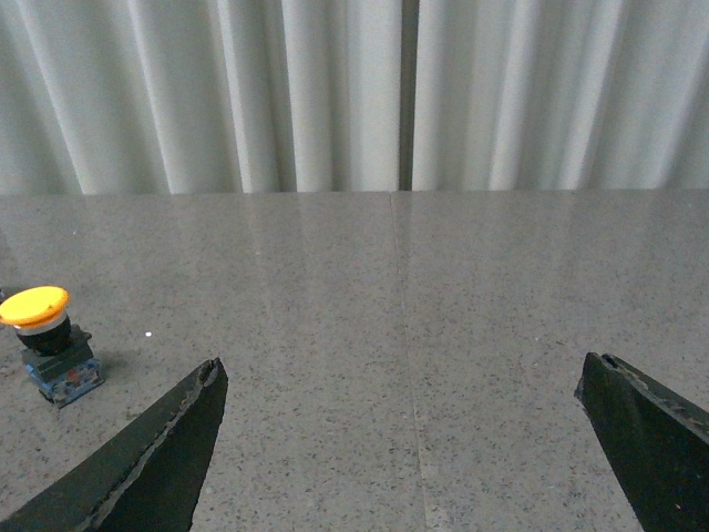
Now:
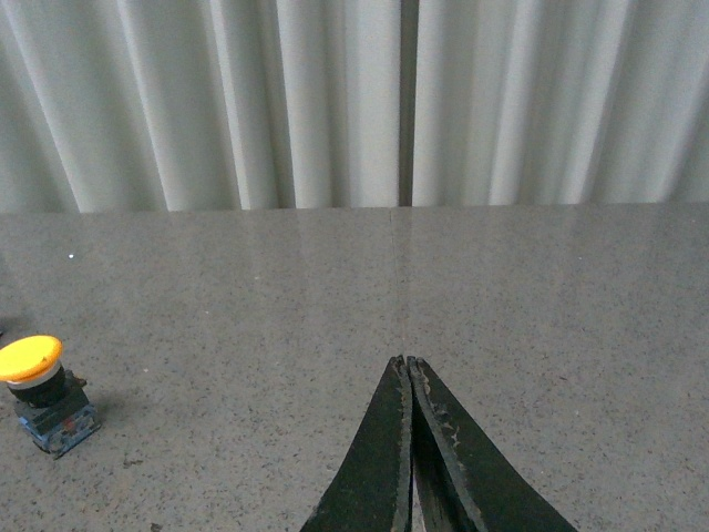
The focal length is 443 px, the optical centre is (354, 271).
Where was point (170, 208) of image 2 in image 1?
[172, 191]
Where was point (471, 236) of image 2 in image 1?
[470, 218]
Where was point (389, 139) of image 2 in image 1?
[389, 123]
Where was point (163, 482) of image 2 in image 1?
hidden
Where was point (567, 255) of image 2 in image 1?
[565, 235]
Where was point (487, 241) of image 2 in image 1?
[486, 222]
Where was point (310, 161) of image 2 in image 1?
[312, 145]
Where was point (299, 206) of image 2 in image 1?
[300, 190]
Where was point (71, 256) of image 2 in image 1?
[74, 233]
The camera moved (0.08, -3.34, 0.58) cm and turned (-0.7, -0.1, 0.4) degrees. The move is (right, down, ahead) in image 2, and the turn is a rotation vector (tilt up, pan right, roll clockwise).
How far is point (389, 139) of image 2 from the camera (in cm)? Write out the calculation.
In image 1: (389, 123)
Lens distortion: small
Corrected for the turn = (389, 123) rotated by (0.7, 0.1, -0.4) degrees = (389, 117)
Shift in y = 117 - 139 = -22 px
Pixels from centre = 117 - 271 = -154 px
Depth = (focal length * move down - pixels from centre * move ahead) / shift = (443 * (-3.34) - (-154) * 0.58) / (-22) = (-1479.62 - (-89.32)) / (-22) = -1390.3 / (-22) = 63.2 cm
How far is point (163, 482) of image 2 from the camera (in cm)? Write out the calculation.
In image 1: hidden, so can't triangulate
Estimated depth: about 28.1 cm
